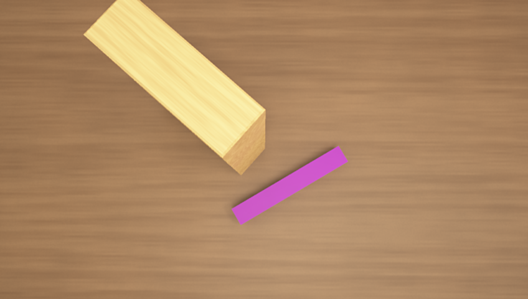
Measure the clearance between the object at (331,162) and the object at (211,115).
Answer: approximately 1.5 cm
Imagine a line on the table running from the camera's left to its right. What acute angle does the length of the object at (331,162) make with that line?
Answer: approximately 30 deg
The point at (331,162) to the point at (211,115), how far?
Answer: approximately 12.9 cm
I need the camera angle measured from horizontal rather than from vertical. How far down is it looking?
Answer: approximately 84 deg
